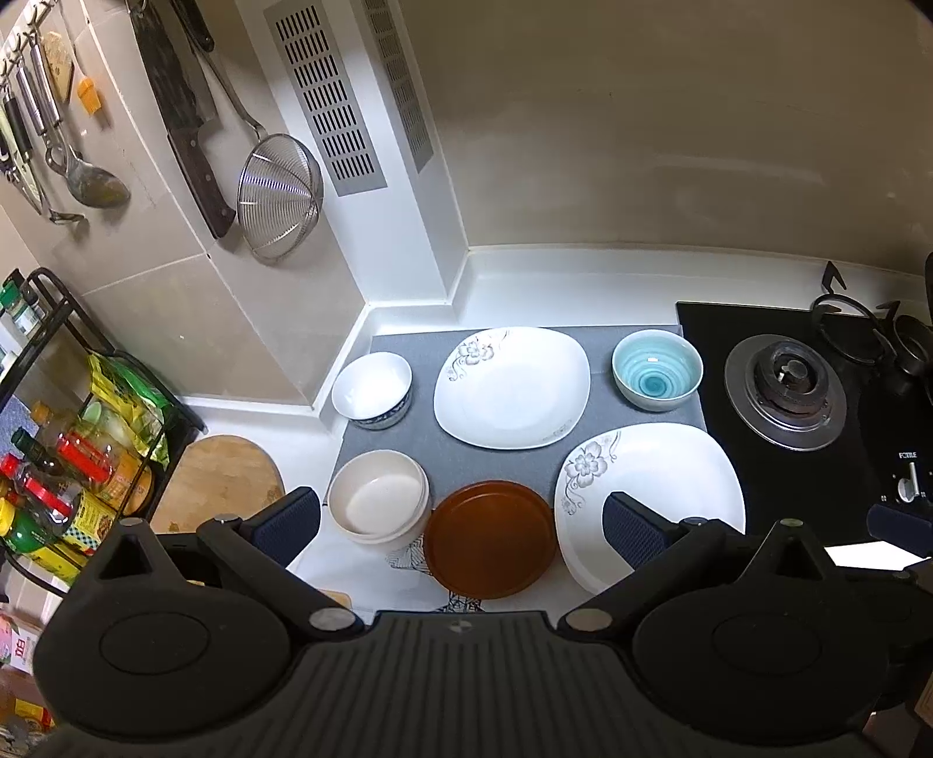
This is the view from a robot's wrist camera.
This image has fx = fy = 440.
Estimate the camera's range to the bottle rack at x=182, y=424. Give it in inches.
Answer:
Roughly 27 in from the viewpoint.
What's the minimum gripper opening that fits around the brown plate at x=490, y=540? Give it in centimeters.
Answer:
15 cm, roughly.
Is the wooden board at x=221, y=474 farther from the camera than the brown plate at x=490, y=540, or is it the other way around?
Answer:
The wooden board, it's more distant.
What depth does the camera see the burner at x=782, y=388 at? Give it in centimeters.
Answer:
About 46 cm from the camera.
